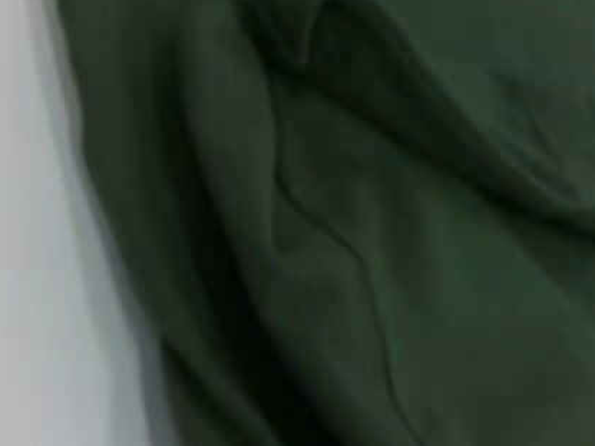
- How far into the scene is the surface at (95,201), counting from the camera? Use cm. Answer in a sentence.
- The camera sees the surface at (95,201) at a depth of 22.3cm.
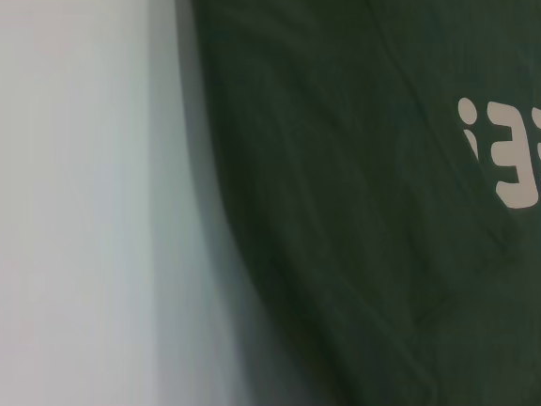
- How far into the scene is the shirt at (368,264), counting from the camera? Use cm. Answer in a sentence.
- The camera sees the shirt at (368,264) at a depth of 21.4cm.
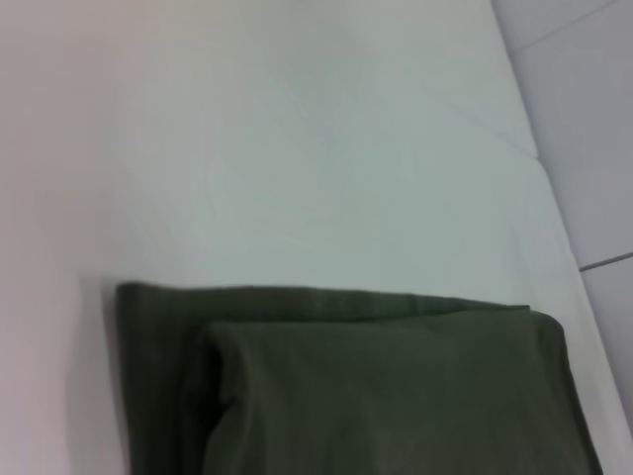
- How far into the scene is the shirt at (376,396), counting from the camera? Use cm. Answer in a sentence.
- The camera sees the shirt at (376,396) at a depth of 35.4cm.
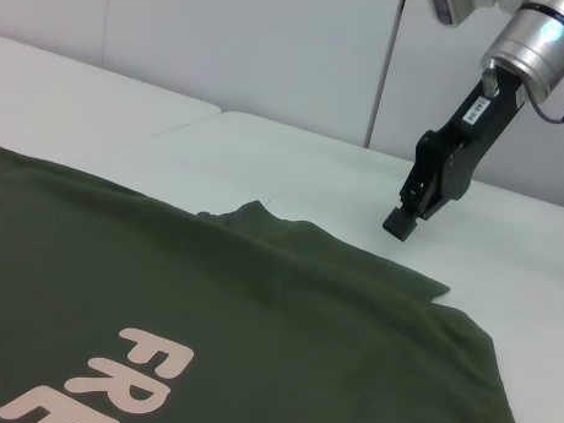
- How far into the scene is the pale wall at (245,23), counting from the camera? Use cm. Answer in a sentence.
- The camera sees the pale wall at (245,23) at a depth of 88.7cm.
